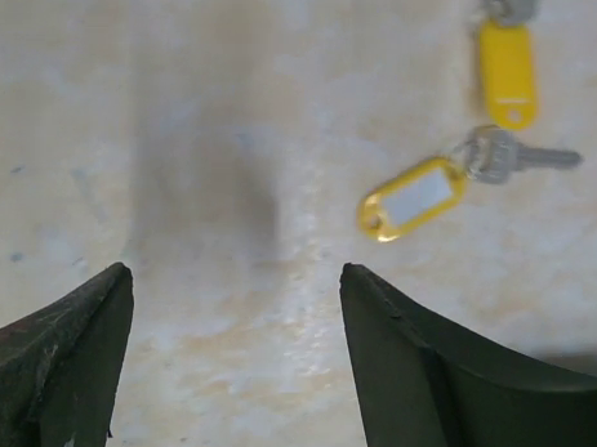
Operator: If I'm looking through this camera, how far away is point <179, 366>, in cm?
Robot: 21.6 cm
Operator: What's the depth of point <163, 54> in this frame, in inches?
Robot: 7.5 in
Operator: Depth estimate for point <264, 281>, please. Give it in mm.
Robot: 216 mm
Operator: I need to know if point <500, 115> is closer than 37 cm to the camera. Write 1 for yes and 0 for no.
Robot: 1
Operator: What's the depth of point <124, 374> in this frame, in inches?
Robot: 8.3 in
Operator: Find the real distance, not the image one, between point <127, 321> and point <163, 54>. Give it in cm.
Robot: 10.7 cm
